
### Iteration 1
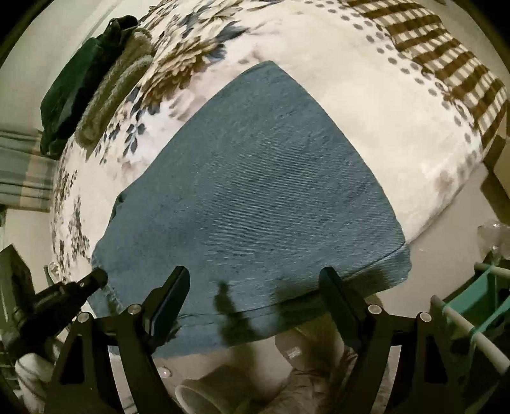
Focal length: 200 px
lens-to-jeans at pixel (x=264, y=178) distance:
15.1 cm
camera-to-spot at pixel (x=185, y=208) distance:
17.9 cm

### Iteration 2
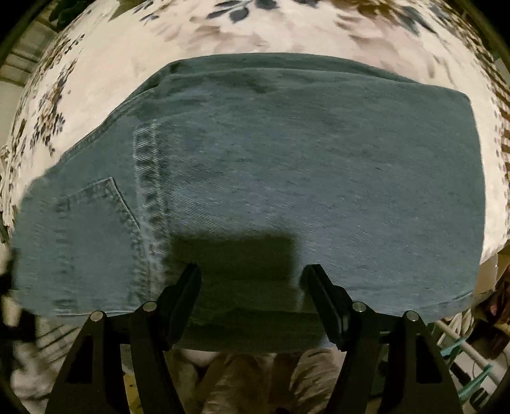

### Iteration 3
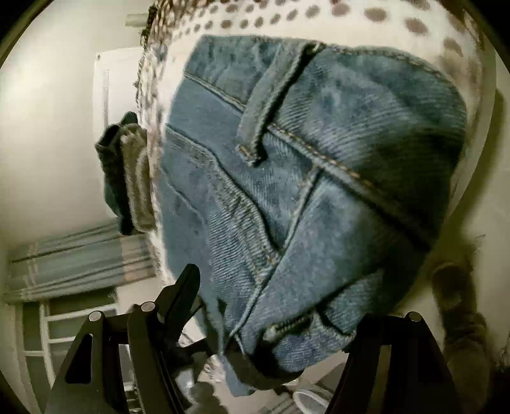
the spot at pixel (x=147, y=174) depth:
40.3 cm

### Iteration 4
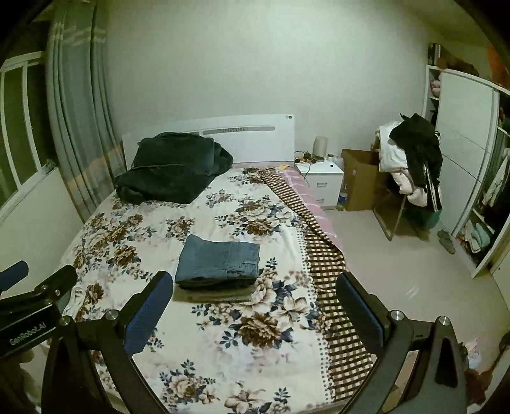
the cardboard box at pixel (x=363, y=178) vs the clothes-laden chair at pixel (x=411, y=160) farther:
The cardboard box
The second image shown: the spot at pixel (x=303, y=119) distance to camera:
11.1 cm
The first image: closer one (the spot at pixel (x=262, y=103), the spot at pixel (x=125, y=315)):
The spot at pixel (x=125, y=315)
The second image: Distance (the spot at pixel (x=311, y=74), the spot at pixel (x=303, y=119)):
4.1 cm
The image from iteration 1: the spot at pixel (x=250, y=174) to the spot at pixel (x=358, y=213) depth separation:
2.9 cm
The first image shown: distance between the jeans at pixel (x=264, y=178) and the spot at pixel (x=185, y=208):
8.1 cm
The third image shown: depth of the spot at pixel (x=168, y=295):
8.3 cm
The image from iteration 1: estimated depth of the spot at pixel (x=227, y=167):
16.3 cm
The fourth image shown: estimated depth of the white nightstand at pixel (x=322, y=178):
153.0 cm
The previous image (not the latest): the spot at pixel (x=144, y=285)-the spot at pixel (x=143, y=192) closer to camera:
The spot at pixel (x=143, y=192)
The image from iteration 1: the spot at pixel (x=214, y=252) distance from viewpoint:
17.1 cm
